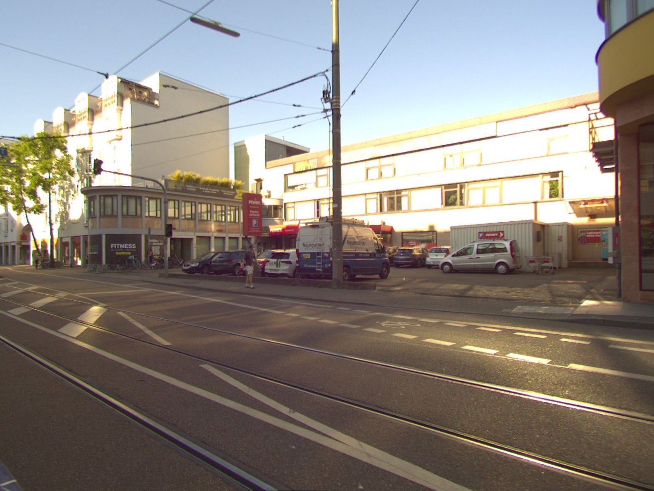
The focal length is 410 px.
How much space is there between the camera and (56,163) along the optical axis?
40.4 metres

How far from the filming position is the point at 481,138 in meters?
31.6

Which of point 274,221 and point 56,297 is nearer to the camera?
point 56,297

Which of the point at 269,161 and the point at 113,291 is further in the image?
the point at 269,161

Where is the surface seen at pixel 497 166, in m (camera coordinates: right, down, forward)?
(12.45, -5.62, 30.91)

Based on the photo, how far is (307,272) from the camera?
16.3 metres

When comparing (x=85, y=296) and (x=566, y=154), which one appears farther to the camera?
(x=566, y=154)

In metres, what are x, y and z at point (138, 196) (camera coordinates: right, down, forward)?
(-15.35, -3.89, 32.21)

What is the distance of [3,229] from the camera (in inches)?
2385

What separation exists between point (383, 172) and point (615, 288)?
27.0 m

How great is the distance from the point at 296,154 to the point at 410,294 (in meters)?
33.3

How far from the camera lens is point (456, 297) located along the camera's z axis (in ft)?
32.2

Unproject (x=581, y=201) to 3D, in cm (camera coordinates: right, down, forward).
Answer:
(1641, -275, 2768)

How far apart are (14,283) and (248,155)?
113ft

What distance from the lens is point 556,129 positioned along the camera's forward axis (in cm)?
2887

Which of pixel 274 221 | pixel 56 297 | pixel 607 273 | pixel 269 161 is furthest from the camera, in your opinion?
pixel 269 161

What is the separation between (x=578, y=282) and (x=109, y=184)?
31683 mm

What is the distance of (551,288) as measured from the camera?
10.8 metres

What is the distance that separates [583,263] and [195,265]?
18.2 metres

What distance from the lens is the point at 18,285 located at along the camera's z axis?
1276 centimetres

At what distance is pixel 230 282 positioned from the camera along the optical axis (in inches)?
557

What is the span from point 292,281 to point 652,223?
10.8 meters

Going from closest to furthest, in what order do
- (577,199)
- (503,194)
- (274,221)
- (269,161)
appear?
(577,199) < (503,194) < (274,221) < (269,161)
